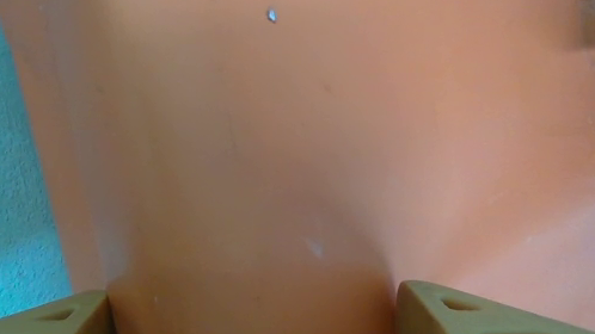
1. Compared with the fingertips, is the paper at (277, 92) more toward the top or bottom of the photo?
The paper at (277, 92) is closer to the top edge than the fingertips.
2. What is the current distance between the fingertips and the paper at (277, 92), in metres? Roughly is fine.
My estimate: 0.05 metres.
